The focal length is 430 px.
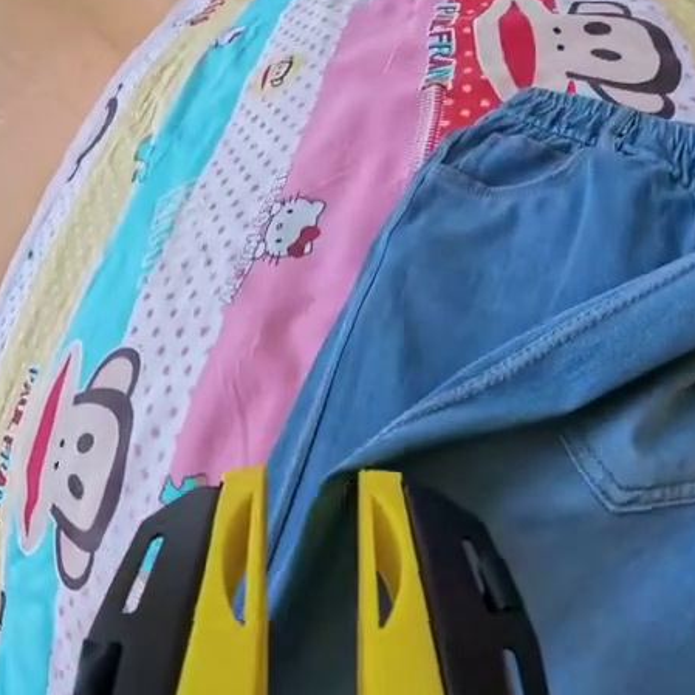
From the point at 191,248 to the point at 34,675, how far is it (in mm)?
397

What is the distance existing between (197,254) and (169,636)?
12.26 inches

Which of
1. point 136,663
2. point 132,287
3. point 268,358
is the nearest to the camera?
point 136,663

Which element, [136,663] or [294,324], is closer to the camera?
[136,663]

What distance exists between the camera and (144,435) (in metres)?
0.275

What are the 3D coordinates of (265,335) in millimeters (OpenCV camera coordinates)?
(-48, -8, 260)

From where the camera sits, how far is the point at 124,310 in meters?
0.348

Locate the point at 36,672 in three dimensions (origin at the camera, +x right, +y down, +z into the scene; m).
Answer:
(-0.274, 0.263, 0.238)

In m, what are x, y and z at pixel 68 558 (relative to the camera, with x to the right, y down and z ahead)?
(-0.222, 0.153, 0.267)

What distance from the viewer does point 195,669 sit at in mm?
53

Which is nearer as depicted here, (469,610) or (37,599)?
(469,610)

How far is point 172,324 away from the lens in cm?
30.9

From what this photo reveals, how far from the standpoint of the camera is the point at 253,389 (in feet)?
0.811

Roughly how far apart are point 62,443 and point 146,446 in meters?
0.117

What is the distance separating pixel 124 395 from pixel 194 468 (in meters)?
0.103

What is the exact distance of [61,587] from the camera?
0.857ft

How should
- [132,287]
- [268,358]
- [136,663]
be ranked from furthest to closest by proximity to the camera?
1. [132,287]
2. [268,358]
3. [136,663]

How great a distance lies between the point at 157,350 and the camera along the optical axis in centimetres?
30.4

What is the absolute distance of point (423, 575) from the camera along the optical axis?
0.256 ft

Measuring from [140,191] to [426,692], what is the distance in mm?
508

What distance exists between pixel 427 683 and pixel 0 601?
0.462 meters

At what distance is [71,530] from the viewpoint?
275 millimetres

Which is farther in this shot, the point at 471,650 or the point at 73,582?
the point at 73,582
